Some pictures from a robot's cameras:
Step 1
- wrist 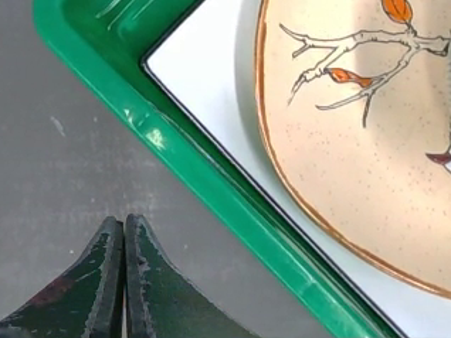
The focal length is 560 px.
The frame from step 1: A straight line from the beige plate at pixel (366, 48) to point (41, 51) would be 5.7 in long.
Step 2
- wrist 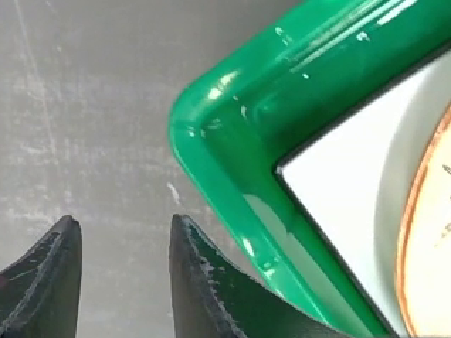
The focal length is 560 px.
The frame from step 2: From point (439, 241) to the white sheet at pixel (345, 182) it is 1.5 in.
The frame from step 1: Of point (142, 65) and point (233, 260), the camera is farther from point (233, 260).
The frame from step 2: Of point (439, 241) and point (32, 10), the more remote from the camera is point (32, 10).
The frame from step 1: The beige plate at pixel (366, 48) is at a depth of 9.1 in.
